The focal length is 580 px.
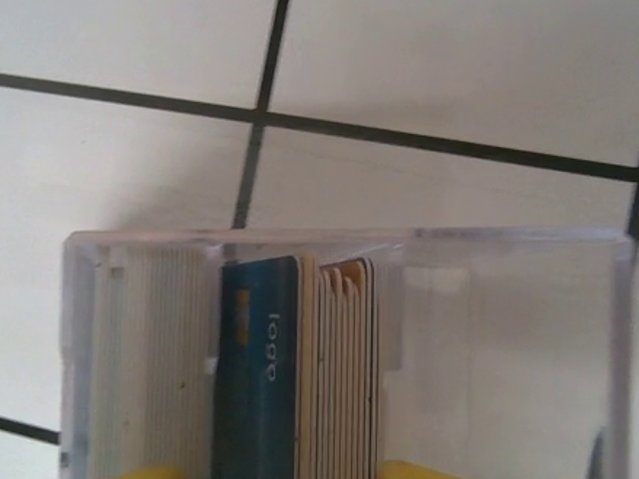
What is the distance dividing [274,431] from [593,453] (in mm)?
95

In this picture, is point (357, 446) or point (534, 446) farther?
point (534, 446)

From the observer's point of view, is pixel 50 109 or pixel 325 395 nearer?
pixel 325 395

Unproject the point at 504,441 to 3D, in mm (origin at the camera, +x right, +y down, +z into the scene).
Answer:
(47, 52, 148)

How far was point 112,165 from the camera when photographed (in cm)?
16.2

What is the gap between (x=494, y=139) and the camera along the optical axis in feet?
0.513

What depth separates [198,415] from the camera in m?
0.106

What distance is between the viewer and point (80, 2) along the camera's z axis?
0.550ft

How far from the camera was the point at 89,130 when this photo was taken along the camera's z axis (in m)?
0.163

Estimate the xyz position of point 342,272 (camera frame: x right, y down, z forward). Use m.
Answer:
(0.004, 0.006, 0.095)

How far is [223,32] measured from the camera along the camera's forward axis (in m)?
0.164

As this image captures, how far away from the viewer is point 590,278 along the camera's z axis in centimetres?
15.1

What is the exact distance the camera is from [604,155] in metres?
0.154

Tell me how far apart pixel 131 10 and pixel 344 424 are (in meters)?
0.134

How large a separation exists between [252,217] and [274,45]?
48 millimetres

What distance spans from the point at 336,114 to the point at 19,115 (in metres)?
0.094

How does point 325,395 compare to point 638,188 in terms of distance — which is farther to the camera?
point 638,188

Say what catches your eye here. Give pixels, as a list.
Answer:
- clear box [497, 363]
